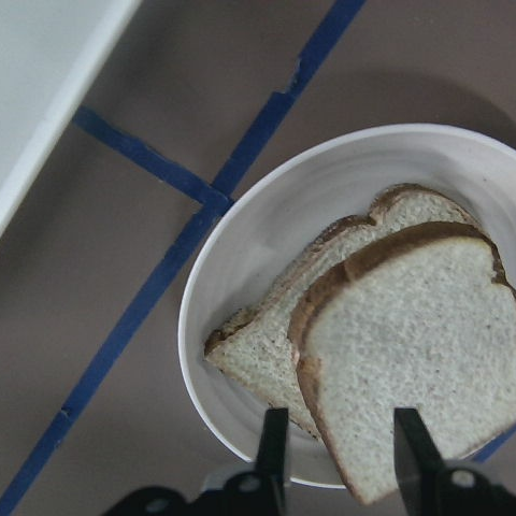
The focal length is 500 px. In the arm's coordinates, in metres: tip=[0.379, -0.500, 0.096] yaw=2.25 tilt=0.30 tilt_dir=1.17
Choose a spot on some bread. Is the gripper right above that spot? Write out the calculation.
Bread: pixel (413, 323)
Going straight down, the gripper lands at: (314, 353)
Gap right in the image ≈ 0.044 m
Gap up in the image ≈ 0.007 m
Image right, in the arm's axes = (cos(yaw), sin(yaw)) = (cos(2.25), sin(2.25)) = (-0.628, 0.778)
Image up, in the arm's axes = (-sin(yaw), cos(yaw)) = (-0.778, -0.628)
Move = gap right * image right + gap up * image up = 0.044 * (-0.628, 0.778) + 0.007 * (-0.778, -0.628) = (-0.033, 0.030) m
Goal = tip + move = (0.379, -0.500) + (-0.033, 0.030) = (0.346, -0.470) m
Distance to move = sqrt((-0.033)^2 + 0.030^2) = 0.045 m
Lined up (within 0.02 m)? 0.045 >= 0.02, so no
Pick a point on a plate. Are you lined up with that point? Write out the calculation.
Plate: pixel (331, 182)
Going straight down, the gripper lands at: (314, 353)
Gap right in the image ≈ 0.015 m
Gap up in the image ≈ 0.063 m
Image right, in the arm's axes = (cos(yaw), sin(yaw)) = (cos(2.25), sin(2.25)) = (-0.628, 0.778)
Image up, in the arm's axes = (-sin(yaw), cos(yaw)) = (-0.778, -0.628)
Move = gap right * image right + gap up * image up = 0.015 * (-0.628, 0.778) + 0.063 * (-0.778, -0.628) = (-0.058, -0.028) m
Goal = tip + move = (0.379, -0.500) + (-0.058, -0.028) = (0.321, -0.528) m
Distance to move = sqrt((-0.058)^2 + (-0.028)^2) = 0.064 m
Lined up (within 0.02 m)? 0.064 >= 0.02, so no
